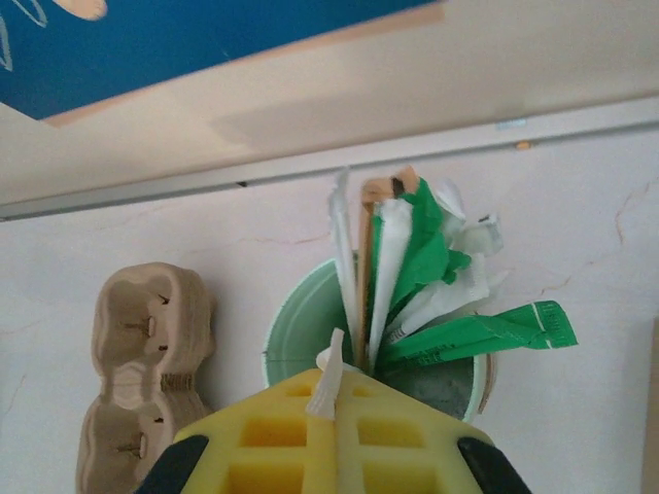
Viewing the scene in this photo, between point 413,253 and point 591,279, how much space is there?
230 millimetres

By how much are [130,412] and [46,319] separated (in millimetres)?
255

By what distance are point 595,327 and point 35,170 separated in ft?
2.17

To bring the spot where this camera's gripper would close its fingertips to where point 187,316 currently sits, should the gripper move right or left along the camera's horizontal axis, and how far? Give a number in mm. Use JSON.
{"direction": "left", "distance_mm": 121}

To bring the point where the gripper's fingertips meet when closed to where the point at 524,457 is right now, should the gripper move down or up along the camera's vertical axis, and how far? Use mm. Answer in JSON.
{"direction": "down", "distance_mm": 113}

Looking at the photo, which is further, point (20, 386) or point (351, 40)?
point (20, 386)

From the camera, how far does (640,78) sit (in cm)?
30.4

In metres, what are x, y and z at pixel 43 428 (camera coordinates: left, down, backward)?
(0.340, 0.218, -0.480)

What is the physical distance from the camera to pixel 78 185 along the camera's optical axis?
1.934 ft

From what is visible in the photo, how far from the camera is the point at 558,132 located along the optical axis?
1.092ft

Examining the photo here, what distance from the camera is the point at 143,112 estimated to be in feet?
1.30

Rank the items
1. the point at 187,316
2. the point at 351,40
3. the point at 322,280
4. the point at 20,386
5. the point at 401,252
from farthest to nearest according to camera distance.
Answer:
the point at 20,386, the point at 187,316, the point at 351,40, the point at 322,280, the point at 401,252

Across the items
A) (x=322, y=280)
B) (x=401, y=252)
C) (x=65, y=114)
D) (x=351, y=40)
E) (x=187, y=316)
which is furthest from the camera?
(x=65, y=114)

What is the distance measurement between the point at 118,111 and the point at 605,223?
1.441 ft

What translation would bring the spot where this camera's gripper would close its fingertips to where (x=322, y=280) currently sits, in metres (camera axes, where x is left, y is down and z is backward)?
(0.004, -0.016, -0.115)

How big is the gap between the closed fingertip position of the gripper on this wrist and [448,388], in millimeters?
113

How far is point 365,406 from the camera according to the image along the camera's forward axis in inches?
2.92

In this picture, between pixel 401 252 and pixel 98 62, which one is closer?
pixel 401 252

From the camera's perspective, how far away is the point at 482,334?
137 millimetres

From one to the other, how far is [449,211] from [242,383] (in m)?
0.32

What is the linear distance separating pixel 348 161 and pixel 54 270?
438 mm

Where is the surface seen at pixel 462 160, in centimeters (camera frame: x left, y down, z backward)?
(-11.9, -7.7, -35.6)

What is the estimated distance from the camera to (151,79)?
346 mm

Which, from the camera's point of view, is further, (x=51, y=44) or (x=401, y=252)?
(x=51, y=44)

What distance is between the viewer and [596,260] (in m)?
0.29

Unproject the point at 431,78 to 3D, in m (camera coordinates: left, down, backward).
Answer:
(-0.084, -0.136, -0.324)

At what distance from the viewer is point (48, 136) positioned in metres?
0.45
